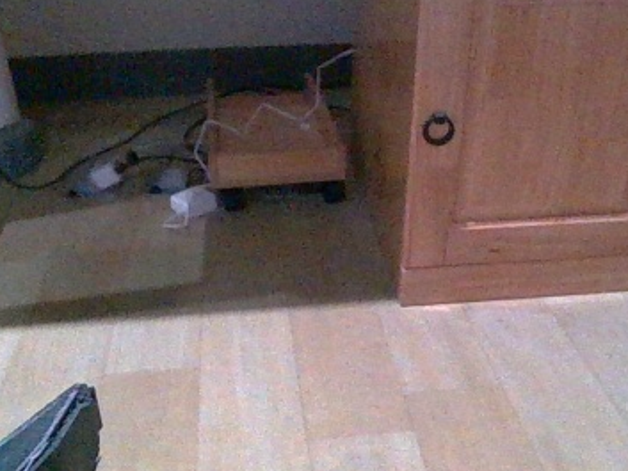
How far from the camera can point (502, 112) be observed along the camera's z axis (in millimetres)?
913

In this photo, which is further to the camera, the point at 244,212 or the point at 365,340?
the point at 244,212

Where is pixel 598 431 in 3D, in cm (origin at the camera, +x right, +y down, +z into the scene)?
(34.1, 23.5, 83.6)

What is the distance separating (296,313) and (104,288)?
31.2 cm

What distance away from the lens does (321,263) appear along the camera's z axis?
1.158 metres

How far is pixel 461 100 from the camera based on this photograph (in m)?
0.898

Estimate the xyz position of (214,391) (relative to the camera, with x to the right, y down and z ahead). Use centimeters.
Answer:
(-12.8, 20.2, 90.8)

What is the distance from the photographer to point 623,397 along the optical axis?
0.881 m

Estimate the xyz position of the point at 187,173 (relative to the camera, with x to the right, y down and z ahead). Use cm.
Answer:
(-25.8, -12.7, 146.1)

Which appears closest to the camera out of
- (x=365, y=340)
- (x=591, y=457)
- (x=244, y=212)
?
(x=591, y=457)

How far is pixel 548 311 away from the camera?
1.028 m

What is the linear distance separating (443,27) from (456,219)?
0.267m

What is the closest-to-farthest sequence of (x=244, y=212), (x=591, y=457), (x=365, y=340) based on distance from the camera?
1. (x=591, y=457)
2. (x=365, y=340)
3. (x=244, y=212)

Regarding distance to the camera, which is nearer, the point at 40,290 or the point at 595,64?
the point at 595,64

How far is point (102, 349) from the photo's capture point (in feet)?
3.231

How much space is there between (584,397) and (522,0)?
49.5cm

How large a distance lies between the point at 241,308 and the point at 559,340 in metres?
0.459

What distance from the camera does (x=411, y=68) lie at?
89.5 centimetres

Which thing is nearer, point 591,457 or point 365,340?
point 591,457

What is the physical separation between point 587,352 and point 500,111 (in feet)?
1.142

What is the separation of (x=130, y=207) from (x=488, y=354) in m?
0.730

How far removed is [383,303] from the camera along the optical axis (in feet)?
3.482

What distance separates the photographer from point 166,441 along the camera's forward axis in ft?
2.745
